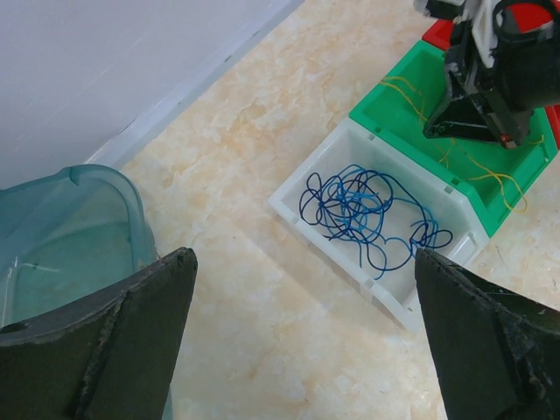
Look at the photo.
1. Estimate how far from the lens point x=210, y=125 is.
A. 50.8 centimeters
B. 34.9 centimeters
A
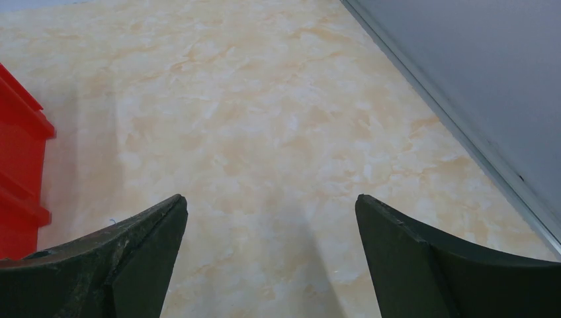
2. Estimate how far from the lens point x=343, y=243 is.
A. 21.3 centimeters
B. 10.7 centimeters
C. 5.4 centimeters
A
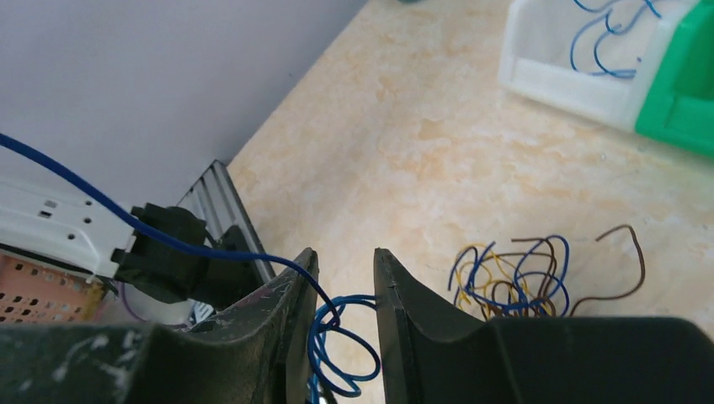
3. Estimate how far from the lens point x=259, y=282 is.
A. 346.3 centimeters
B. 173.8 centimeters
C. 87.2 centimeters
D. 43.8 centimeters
D
